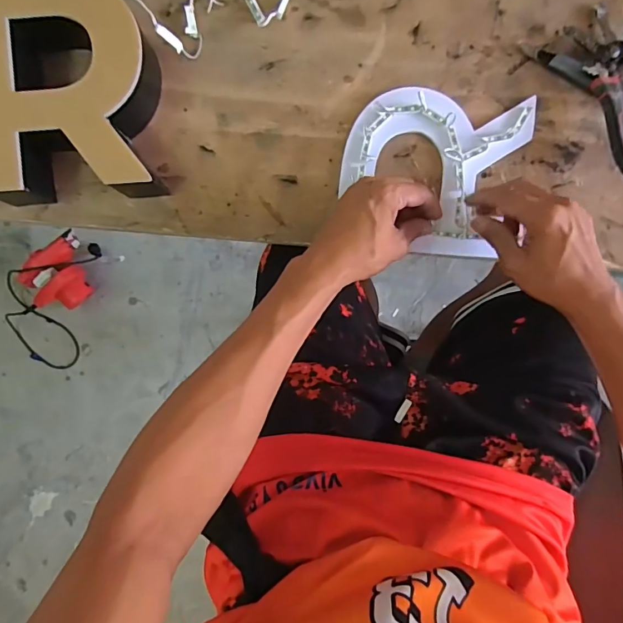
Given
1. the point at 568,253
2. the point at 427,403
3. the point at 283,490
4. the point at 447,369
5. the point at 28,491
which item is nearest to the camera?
the point at 568,253

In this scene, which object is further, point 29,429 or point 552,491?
point 29,429

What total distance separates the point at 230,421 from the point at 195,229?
23.3 centimetres

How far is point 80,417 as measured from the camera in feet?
4.010

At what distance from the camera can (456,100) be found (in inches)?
17.70

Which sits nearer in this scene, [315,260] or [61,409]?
[315,260]

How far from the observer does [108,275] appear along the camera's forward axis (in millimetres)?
1223

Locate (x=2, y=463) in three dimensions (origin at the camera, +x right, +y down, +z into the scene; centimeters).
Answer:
(-84.7, 42.0, 119.3)

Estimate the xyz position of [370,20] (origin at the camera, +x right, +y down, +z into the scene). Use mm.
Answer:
(59, -284, 457)

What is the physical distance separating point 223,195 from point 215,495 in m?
0.291

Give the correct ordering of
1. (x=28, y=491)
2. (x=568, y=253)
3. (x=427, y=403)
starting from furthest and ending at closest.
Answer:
1. (x=28, y=491)
2. (x=427, y=403)
3. (x=568, y=253)

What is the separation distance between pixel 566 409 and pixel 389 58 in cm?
37.9

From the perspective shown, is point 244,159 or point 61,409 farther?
point 61,409

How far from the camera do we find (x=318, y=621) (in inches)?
9.87

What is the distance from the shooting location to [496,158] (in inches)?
17.50

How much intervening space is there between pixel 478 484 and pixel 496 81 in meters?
0.387

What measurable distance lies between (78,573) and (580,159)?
20.92 inches

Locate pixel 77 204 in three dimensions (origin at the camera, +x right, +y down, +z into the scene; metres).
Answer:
(-0.237, -0.107, 0.459)

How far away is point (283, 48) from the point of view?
458mm

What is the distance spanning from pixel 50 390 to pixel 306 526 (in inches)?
44.34

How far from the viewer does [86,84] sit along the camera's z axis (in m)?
0.412

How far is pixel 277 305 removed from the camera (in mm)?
349

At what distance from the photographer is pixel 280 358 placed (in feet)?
1.125
